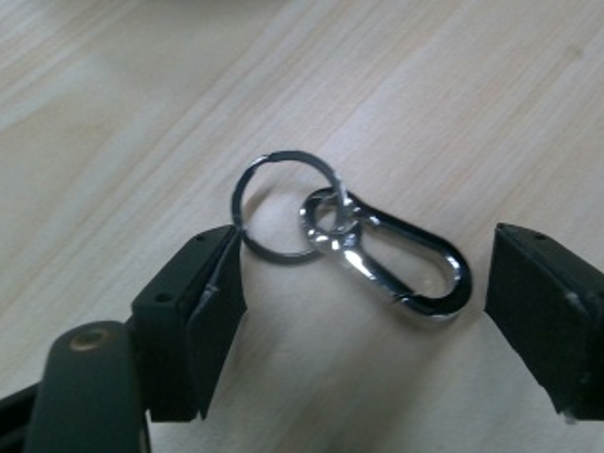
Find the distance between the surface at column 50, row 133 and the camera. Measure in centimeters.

12.2 cm

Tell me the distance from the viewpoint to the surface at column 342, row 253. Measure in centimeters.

11.2 cm

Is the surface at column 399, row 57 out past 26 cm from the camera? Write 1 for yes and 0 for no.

0

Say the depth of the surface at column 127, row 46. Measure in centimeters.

12.9 cm

